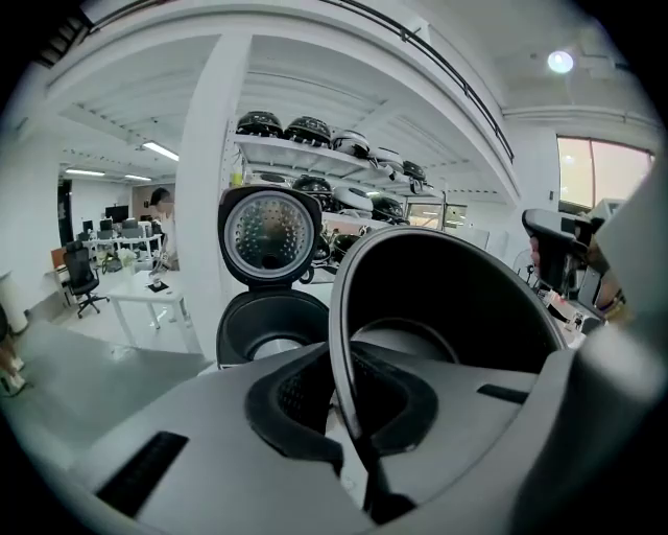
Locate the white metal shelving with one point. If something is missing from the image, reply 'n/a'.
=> x=277, y=150
